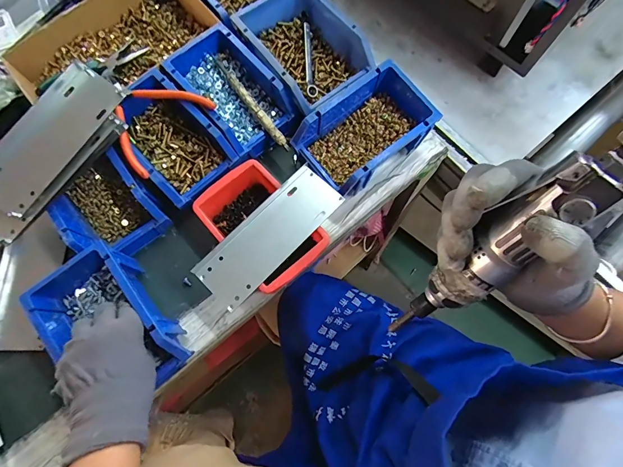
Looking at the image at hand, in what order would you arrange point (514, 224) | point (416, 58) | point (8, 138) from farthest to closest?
point (416, 58) > point (8, 138) > point (514, 224)

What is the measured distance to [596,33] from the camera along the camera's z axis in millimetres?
571

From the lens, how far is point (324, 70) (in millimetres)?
504

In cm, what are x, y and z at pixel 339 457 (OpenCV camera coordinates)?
(3.8, 30.0, 47.0)

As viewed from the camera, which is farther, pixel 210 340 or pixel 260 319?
pixel 260 319

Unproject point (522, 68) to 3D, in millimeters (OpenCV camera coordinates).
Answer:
(298, -233, 494)

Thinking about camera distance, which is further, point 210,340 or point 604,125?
point 604,125

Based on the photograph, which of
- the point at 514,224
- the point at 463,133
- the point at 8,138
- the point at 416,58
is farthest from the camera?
the point at 416,58

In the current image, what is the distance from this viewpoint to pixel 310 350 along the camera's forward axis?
1.795 feet

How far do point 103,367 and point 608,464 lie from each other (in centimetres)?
36.7

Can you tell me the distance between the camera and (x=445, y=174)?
54.7 cm

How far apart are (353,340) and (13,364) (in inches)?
17.81

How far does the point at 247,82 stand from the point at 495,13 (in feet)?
1.28

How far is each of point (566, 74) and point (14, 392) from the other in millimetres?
886

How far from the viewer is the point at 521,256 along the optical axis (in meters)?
0.24

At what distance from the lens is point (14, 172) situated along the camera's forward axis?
15.08 inches

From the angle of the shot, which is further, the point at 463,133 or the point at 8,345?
the point at 463,133

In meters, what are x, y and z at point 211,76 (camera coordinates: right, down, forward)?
(-0.140, -0.221, 0.492)

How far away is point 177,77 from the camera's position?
452 millimetres

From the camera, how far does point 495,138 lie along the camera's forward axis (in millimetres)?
520

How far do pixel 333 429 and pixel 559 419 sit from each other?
0.33m

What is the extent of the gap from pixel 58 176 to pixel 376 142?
0.38 meters

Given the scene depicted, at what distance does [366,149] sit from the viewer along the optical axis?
18.20 inches
